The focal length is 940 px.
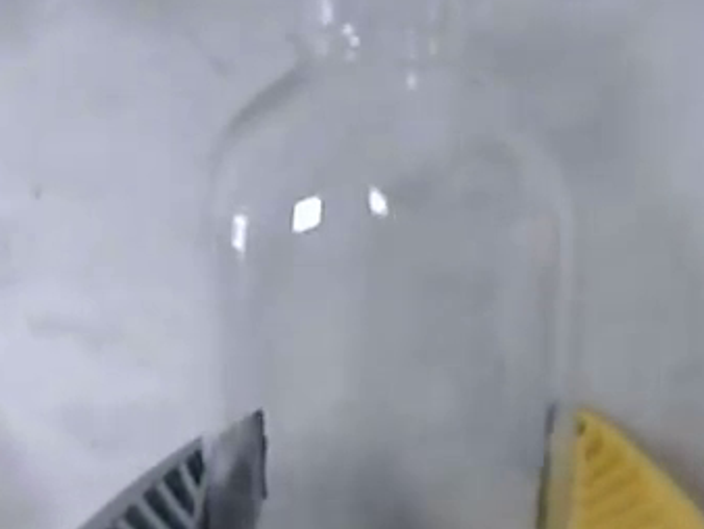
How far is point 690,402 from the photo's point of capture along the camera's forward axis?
124 mm

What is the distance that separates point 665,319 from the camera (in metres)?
0.123

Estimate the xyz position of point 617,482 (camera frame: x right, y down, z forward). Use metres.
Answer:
(0.036, 0.029, 0.126)

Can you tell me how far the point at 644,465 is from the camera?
12.8 centimetres

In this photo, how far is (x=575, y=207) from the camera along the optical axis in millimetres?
124

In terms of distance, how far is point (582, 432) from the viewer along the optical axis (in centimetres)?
13.2

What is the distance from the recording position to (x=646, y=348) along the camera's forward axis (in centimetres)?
12.4

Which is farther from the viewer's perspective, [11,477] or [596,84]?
[11,477]

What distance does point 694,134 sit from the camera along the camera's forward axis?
11.8 cm

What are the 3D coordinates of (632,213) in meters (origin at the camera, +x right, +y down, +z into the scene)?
(0.036, -0.007, 0.122)

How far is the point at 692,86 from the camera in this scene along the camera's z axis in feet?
0.384

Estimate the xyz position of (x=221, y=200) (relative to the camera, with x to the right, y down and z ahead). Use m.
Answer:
(-0.019, -0.009, 0.135)

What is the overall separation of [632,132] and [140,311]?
0.075 m

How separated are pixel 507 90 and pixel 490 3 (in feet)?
0.038

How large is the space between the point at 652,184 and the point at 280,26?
54mm

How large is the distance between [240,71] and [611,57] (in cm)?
5.0

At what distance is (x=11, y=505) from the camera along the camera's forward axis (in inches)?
6.10

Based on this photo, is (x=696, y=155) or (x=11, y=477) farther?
(x=11, y=477)

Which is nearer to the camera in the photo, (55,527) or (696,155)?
(696,155)

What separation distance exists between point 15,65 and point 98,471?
2.49 inches

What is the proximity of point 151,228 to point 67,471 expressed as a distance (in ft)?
0.141
